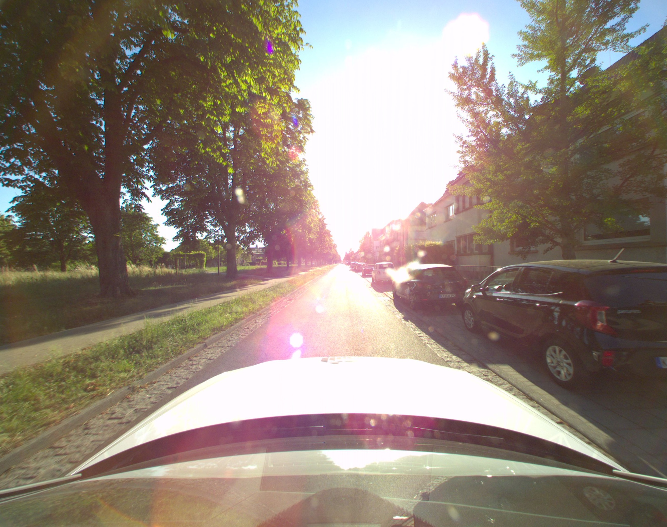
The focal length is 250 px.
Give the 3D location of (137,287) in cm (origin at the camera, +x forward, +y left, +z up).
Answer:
(1061, 855, -105)

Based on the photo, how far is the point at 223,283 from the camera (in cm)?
1560

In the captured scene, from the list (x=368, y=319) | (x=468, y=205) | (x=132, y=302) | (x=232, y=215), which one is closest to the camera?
(x=368, y=319)

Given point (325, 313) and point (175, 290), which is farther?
point (175, 290)

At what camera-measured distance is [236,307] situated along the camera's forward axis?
7.94 meters

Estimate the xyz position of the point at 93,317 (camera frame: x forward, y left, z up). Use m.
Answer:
(6.82, 6.70, -1.49)

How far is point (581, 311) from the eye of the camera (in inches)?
108

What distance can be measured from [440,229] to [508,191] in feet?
56.8

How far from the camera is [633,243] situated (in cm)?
821

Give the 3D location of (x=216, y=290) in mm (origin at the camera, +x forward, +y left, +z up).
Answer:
(13141, 6426, -1484)

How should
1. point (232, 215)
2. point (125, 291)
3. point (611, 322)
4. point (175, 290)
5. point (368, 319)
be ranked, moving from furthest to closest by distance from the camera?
1. point (232, 215)
2. point (175, 290)
3. point (125, 291)
4. point (368, 319)
5. point (611, 322)

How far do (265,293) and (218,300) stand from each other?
87.7 inches

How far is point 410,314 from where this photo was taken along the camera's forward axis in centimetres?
752

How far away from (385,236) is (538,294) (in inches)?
2024

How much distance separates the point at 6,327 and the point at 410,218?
1643 inches

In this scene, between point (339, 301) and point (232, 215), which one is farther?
point (232, 215)

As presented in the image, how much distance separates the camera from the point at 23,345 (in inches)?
184

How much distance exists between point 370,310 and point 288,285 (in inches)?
375

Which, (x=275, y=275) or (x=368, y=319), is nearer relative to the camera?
(x=368, y=319)

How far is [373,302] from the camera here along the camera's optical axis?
32.3ft

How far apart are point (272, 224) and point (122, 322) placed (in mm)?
24096

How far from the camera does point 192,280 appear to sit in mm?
18099

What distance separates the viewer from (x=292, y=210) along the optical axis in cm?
2487
